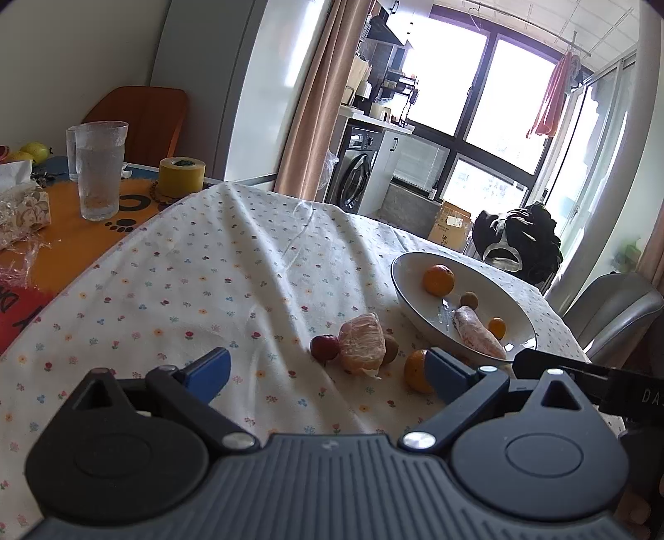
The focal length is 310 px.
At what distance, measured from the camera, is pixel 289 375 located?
0.224 metres

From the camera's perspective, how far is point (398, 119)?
2.397m

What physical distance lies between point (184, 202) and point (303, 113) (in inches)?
35.33

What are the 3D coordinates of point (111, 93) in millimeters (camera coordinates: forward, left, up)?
(784, 818, 687)

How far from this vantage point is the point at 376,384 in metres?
0.242

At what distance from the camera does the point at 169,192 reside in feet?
1.400

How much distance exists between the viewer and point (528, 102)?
1.922 metres

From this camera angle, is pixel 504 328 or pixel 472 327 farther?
pixel 504 328

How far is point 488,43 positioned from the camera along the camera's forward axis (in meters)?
1.888

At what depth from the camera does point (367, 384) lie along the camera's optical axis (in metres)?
0.240

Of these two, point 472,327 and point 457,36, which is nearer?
point 472,327

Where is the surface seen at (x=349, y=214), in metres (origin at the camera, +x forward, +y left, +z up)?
(0.528, -0.036, 0.107)

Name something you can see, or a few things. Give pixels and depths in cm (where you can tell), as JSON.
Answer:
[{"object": "yellow tape roll", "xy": [181, 177], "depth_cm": 42.2}, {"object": "white bowl", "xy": [403, 287]}, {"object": "water glass", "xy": [101, 169]}, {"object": "grey chair", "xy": [614, 308]}, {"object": "red fruit", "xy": [324, 347], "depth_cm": 23.9}]

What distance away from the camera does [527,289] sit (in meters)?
0.540

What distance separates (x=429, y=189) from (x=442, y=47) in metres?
1.431

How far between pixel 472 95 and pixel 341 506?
2980 mm

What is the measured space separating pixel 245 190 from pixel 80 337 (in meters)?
0.408

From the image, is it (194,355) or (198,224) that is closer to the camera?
(194,355)
